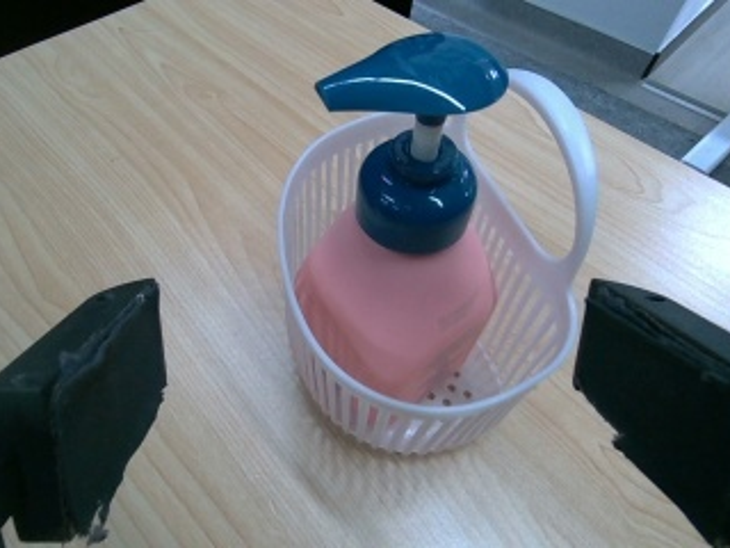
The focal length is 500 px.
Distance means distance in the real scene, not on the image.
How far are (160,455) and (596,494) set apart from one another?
0.657ft

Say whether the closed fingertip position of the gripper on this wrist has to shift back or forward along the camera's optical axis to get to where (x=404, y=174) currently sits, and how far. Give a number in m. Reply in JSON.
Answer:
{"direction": "forward", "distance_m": 0.034}

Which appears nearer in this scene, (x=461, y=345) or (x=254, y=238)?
(x=461, y=345)

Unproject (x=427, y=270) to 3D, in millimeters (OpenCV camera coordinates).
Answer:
(20, -1, 162)

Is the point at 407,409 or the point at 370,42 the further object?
the point at 370,42

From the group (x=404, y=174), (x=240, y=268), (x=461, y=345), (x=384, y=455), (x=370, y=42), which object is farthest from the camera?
(x=370, y=42)

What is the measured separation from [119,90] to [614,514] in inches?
16.70

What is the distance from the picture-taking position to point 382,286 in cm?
16.7

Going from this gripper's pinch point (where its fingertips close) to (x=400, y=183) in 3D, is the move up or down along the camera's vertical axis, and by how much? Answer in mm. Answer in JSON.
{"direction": "up", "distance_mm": 33}

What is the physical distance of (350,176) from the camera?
0.236 meters

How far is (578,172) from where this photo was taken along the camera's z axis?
160 mm

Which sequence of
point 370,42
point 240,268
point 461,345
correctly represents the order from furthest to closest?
point 370,42 → point 240,268 → point 461,345

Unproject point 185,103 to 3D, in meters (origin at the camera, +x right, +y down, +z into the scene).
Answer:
(-0.139, -0.132, 0.373)

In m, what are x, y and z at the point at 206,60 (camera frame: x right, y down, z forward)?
(-0.133, -0.180, 0.406)

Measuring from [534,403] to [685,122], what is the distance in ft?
4.837

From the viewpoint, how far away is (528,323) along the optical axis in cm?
20.4

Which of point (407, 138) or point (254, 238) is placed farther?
point (254, 238)

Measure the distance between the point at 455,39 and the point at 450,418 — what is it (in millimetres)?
107

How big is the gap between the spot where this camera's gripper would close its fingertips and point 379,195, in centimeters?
4.8

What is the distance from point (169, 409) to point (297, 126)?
0.222 m

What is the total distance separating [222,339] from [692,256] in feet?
0.929

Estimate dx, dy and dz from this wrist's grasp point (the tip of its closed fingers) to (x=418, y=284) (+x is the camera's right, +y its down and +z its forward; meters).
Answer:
(0.018, -0.003, 0.052)

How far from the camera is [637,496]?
23.2 centimetres

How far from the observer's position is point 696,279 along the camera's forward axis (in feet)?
1.003

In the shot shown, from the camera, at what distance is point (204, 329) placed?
0.264m

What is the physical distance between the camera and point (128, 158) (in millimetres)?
336

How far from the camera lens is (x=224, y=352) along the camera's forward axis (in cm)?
25.8
